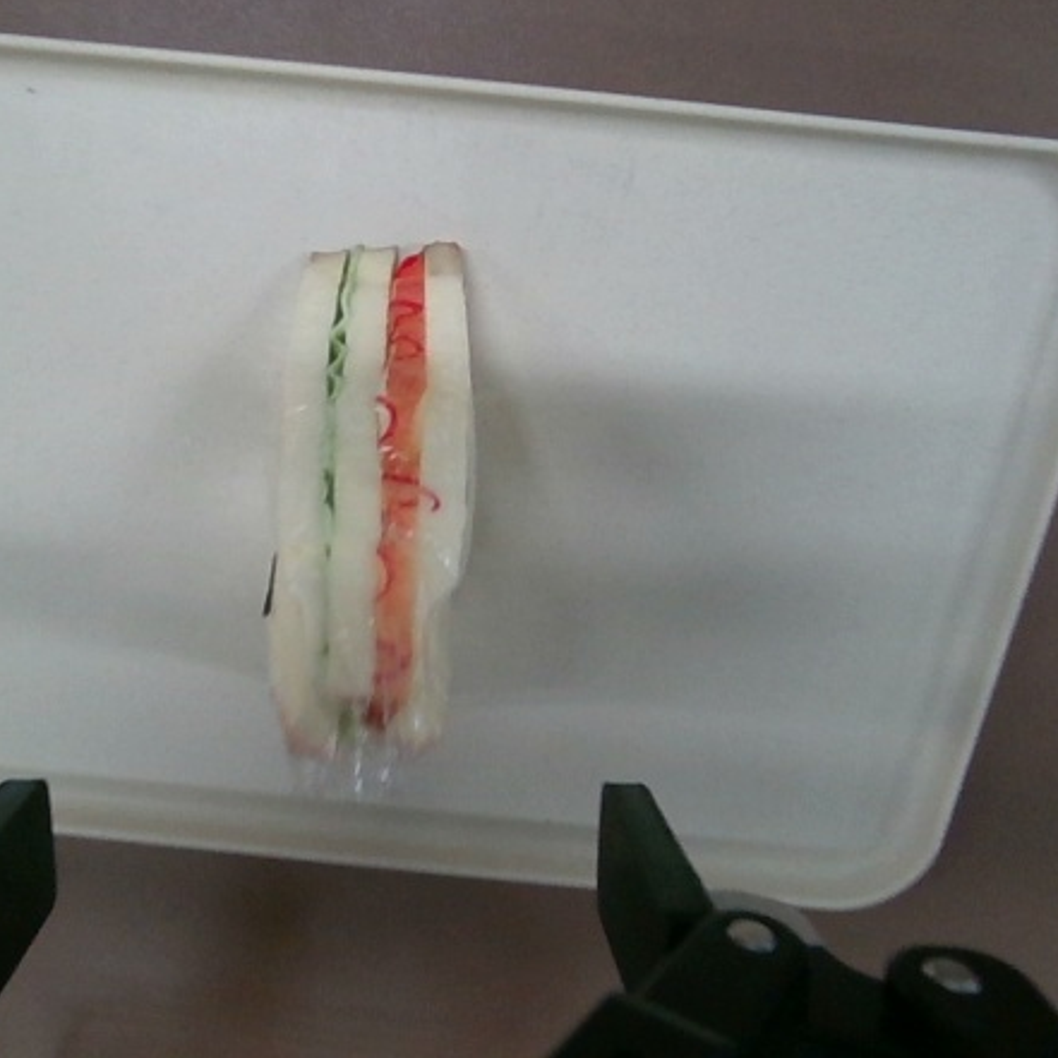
For the sandwich near (373, 509), the width is 5 centimeters.
From the lens, the tray near (783, 389) is about 29 centimeters away.
Relative to the camera, the sandwich near (373, 509) sits at a depth of 22 centimeters.
The object referred to as the sandwich near (373, 509) is roughly 14 centimeters long.
